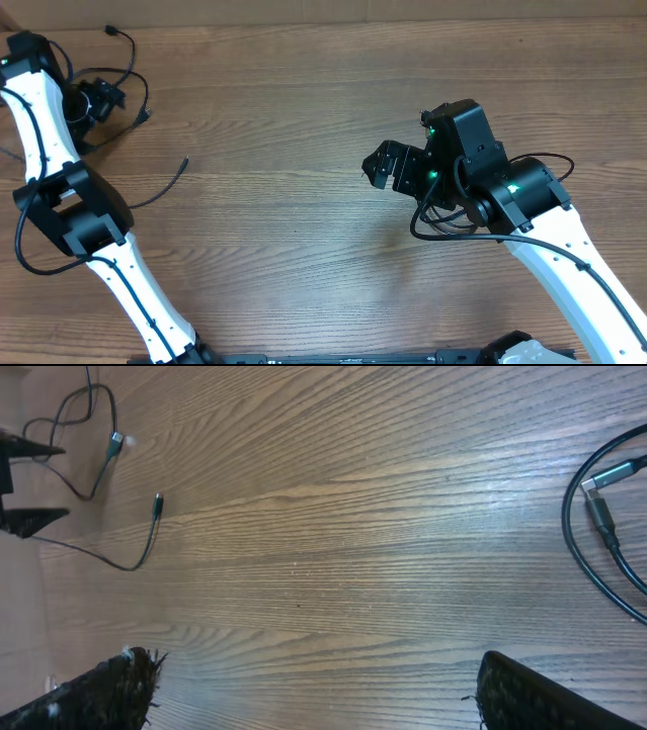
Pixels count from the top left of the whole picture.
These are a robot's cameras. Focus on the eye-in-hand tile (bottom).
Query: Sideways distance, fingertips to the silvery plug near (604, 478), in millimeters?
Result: right: 195 millimeters
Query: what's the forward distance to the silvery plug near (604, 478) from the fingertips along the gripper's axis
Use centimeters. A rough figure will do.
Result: about 15 centimeters
